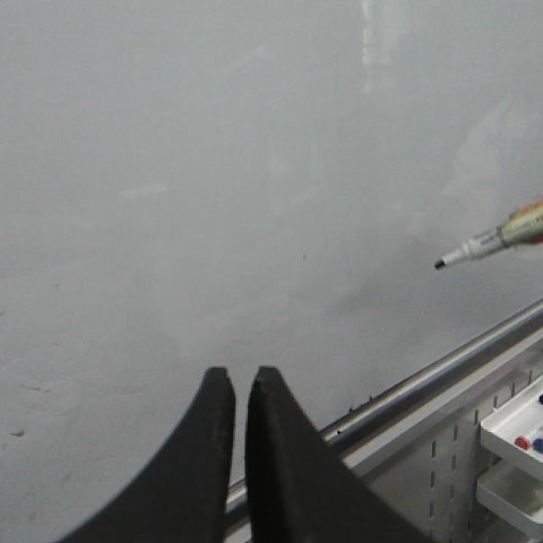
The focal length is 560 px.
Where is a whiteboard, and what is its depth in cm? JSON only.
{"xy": [140, 195], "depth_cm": 32.8}
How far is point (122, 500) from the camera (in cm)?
6.8
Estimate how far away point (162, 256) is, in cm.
34.4
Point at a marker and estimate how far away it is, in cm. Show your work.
Pixel: (540, 220)
Edge pixels: (513, 212), (529, 244)
Size in pixels = sqrt((529 - 513)**2 + (244 - 212)**2) = 36 px
Actual size ~ 2.3 cm
Depth = focal length * actual size / size in pixels = 560 * 2.3 / 36 = 35.8 cm
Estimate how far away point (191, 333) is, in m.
0.37
